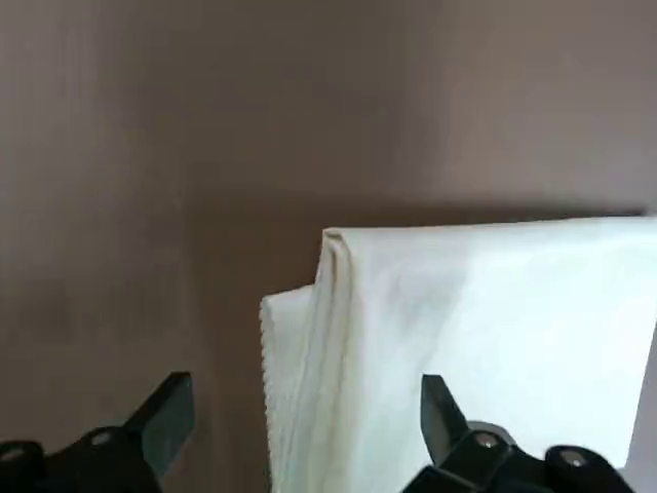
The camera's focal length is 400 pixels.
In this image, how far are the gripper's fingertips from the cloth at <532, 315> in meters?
Roughly 0.163 m.
